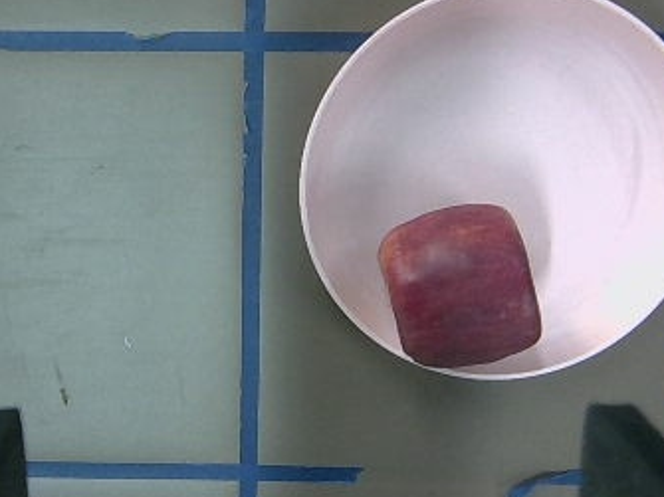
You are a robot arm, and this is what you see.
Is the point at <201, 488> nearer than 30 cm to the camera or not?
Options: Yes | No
No
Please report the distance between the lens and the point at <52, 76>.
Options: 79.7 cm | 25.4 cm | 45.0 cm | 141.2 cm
45.0 cm
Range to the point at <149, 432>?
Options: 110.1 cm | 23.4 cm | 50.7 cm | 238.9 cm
50.7 cm
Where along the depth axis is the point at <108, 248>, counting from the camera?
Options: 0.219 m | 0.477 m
0.477 m
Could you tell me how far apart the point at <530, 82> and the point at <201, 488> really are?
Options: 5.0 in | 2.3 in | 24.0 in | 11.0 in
11.0 in
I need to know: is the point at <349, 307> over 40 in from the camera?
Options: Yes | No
No
